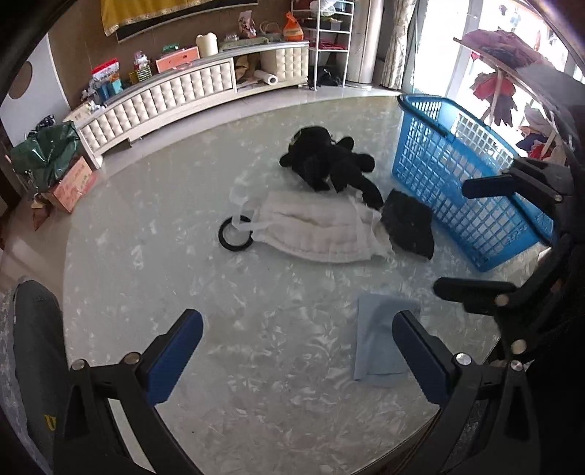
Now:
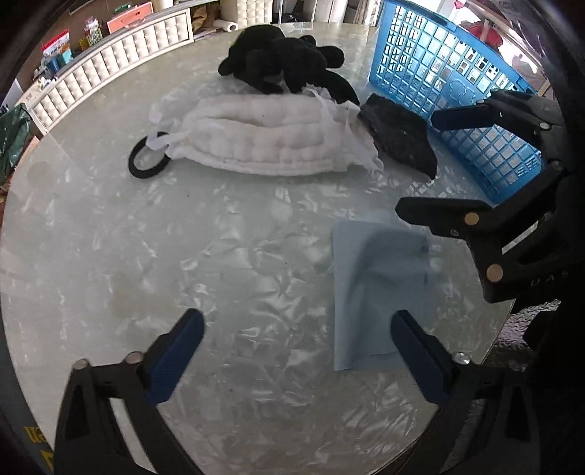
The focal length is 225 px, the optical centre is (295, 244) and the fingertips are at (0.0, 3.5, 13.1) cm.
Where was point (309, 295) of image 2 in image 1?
[342, 336]
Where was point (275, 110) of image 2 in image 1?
[326, 215]
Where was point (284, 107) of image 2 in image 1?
[332, 213]
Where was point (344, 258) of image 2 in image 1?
[364, 315]
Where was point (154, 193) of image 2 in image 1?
[241, 263]
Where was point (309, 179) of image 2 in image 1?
[346, 264]
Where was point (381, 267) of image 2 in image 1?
[387, 322]
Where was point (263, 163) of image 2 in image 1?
[318, 253]
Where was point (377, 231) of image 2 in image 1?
[387, 300]
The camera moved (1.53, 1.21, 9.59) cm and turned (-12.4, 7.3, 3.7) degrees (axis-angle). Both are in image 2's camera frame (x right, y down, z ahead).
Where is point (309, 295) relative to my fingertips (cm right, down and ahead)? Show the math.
In image 1: (342, 336)
Lens distortion: too large to triangulate
Estimated depth ~ 13.2 cm
Right of the camera = (x - centre x) * depth / focal length = (309 - 295) * 13.2 / 225 = 0.8 cm
Down from the camera = (y - centre y) * depth / focal length = (295 - 244) * 13.2 / 225 = 3.0 cm
From the fingertips = (right, down, depth) - fingertips = (0.8, 3.0, 13.2) - (0.0, 3.5, 13.1) = (0.8, -0.5, 0.1) cm
Between the fingers? yes
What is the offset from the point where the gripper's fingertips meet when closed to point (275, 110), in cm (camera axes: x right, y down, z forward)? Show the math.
In image 1: (326, 215)
Lens distortion: too large to triangulate
Estimated depth ~ 15.2 cm
Right of the camera ~ -1.5 cm
Down from the camera ~ -10.5 cm
From the fingertips = (right, down, depth) - fingertips = (-1.5, -10.5, 15.2) - (0.0, 3.5, 13.1) = (-1.5, -14.0, 2.1) cm
Between the fingers? no
